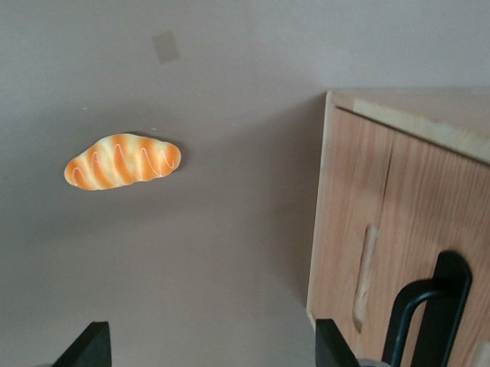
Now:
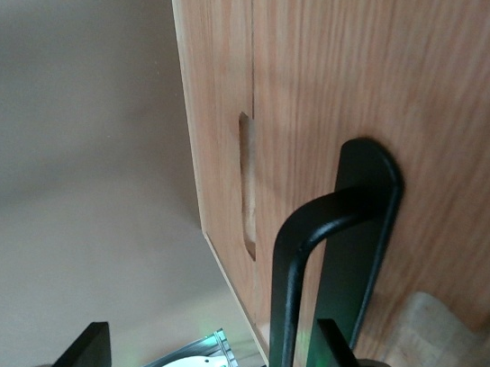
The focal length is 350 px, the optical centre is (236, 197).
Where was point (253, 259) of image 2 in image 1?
[358, 332]
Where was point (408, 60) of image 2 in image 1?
[475, 218]
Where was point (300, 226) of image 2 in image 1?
[410, 291]
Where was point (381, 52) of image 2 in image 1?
[462, 211]
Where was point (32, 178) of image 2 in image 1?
[202, 241]
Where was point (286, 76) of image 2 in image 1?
[407, 209]
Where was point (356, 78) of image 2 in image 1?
[449, 220]
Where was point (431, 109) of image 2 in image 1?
[485, 241]
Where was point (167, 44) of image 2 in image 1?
[314, 168]
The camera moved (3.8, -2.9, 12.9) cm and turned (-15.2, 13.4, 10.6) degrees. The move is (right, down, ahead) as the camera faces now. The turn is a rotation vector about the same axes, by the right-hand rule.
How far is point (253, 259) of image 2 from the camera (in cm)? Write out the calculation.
Same point in image 1: (358, 332)
Lens distortion: small
With the camera's turn undone = (358, 332) rotated by (15.2, -13.4, -10.6) degrees = (280, 214)
Parallax in y = 214 - 259 = -45 px
Pixels from centre = 214 - 197 = 17 px
Depth = (focal length * move down - pixels from centre * move ahead) / parallax = (350 * (-2.9) - 17 * 12.9) / (-45) = (-1015 - 219.3) / (-45) = -1234.3 / (-45) = 27.4 cm
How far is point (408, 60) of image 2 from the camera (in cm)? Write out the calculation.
Same point in image 1: (475, 218)
Lens distortion: small
With the camera's turn undone = (475, 218) rotated by (15.2, -13.4, -10.6) degrees = (367, 93)
Parallax in x = 367 - 408 = -41 px
Pixels from centre = 367 - 236 = 131 px
Depth = (focal length * move right - pixels from centre * move ahead) / parallax = (350 * 3.8 - 131 * 12.9) / (-41) = (1330 - 1689.9) / (-41) = -359.9 / (-41) = 8.8 cm
